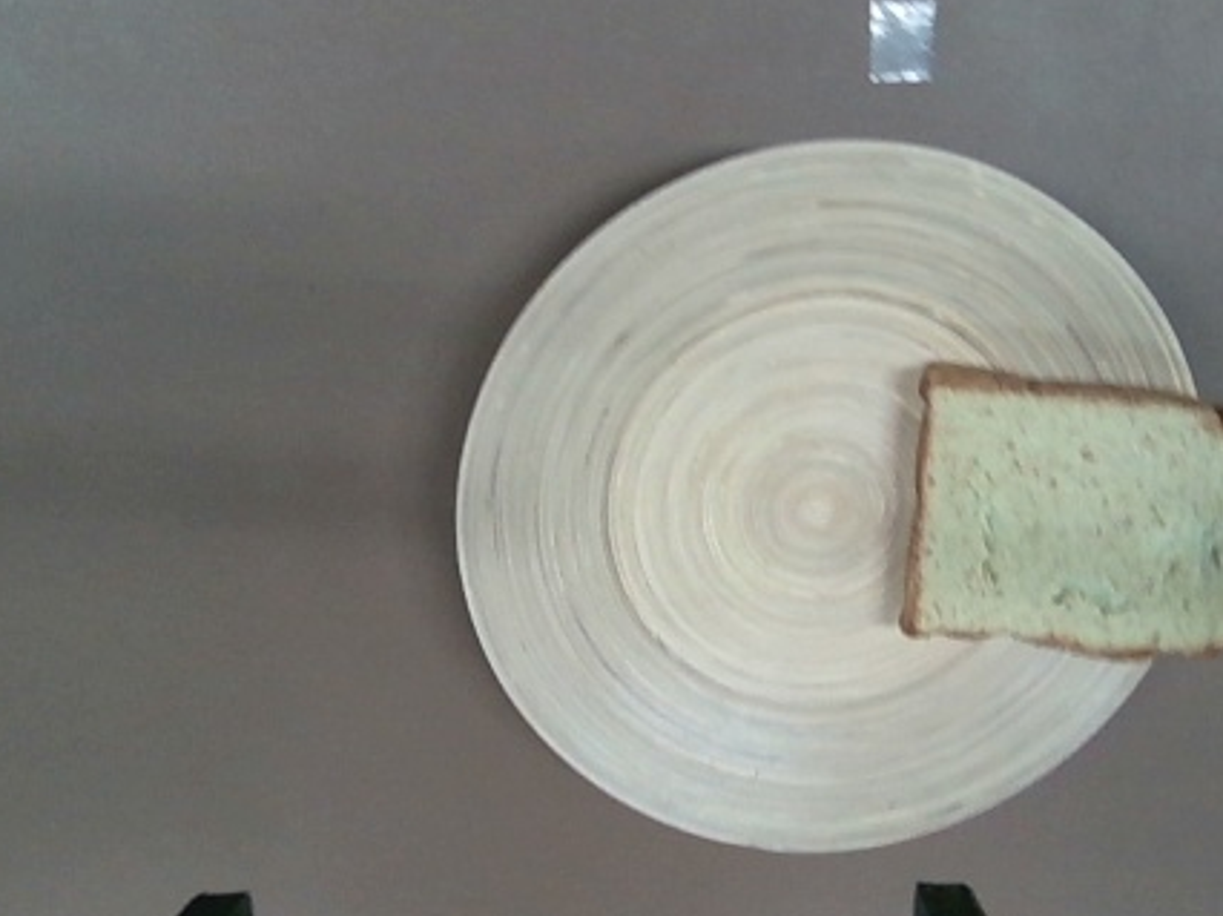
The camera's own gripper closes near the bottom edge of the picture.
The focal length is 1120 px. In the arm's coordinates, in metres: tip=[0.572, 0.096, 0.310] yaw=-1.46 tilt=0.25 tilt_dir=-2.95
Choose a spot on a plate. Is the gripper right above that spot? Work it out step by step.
Plate: pixel (687, 460)
Spot straight below the gripper: (616, 396)
Gap right in the image: about 0.028 m
Gap up in the image: about -0.030 m
Image right, in the arm's axes = (cos(yaw), sin(yaw)) = (cos(-1.46), sin(-1.46)) = (0.111, -0.994)
Image up, in the arm's axes = (-sin(yaw), cos(yaw)) = (0.994, 0.111)
Move = gap right * image right + gap up * image up = 0.028 * (0.111, -0.994) + (-0.030) * (0.994, 0.111) = (-0.027, -0.031) m
Target = tip + move = (0.572, 0.096) + (-0.027, -0.031) = (0.545, 0.065) m
Distance to move = sqrt((-0.027)^2 + (-0.031)^2) = 0.041 m
Lined up (within 0.02 m)? 0.041 >= 0.02, so no
